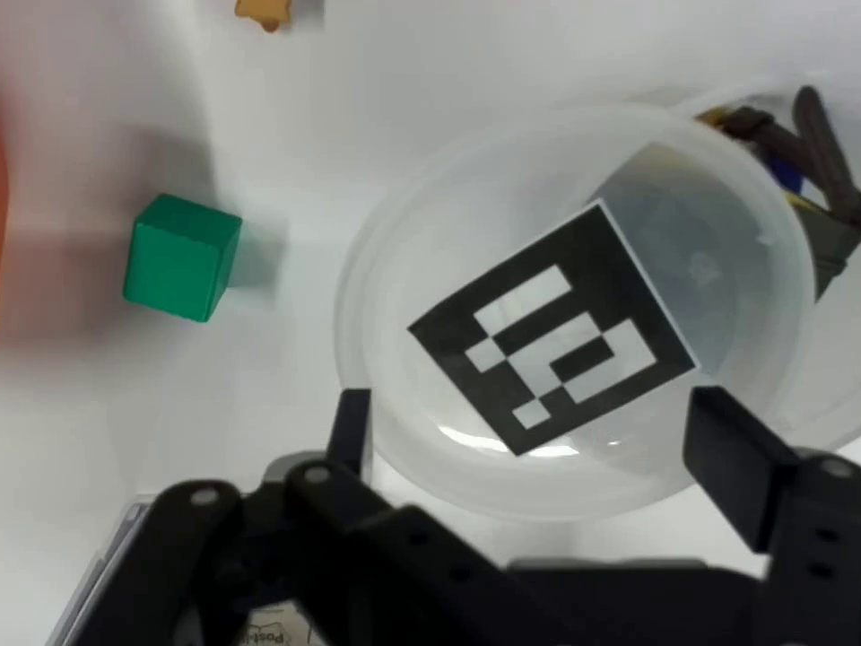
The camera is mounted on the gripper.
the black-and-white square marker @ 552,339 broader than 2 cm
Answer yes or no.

yes

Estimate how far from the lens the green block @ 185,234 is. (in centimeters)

21.1 cm

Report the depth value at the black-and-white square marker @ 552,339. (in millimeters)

179 mm

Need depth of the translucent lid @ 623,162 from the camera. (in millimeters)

156 mm

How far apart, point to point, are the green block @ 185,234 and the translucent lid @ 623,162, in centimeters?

13.5 cm

